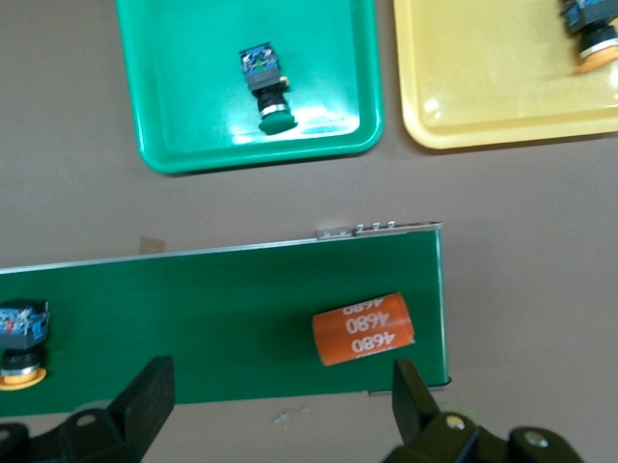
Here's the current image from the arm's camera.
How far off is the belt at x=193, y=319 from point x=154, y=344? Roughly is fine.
About 48 mm, straight-line.

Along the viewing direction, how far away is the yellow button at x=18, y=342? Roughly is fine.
Approximately 337 mm.

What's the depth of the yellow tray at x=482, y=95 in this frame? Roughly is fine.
The depth is 382 mm.

